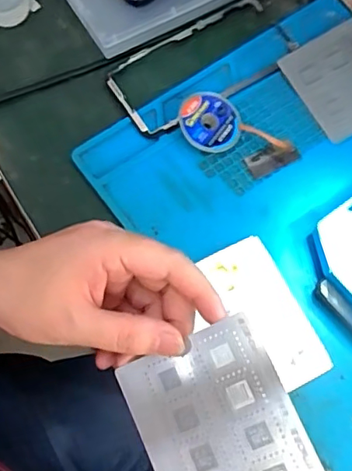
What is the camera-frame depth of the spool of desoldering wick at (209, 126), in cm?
37.8
